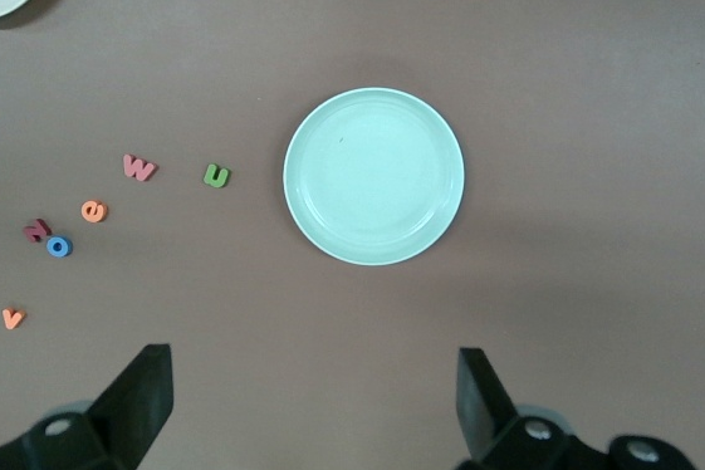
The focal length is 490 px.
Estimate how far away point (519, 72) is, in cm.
53.9
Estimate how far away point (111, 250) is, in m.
0.582
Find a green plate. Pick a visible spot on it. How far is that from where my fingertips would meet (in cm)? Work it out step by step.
Where the fingertips would meet: at (319, 358), depth ≈ 16.4 cm
Green plate: at (375, 176), depth ≈ 55.7 cm
Forward = object depth - fingertip depth = 55.7 - 16.4 = 39.3 cm
Right of the fingertips ≈ 3.8 cm
Down from the fingertips ≈ -6.6 cm
Straight-line distance = √(forward² + right² + down²) = √(39.3² + 3.8² + (-6.6)²) = 40.0 cm
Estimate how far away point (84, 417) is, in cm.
11.0
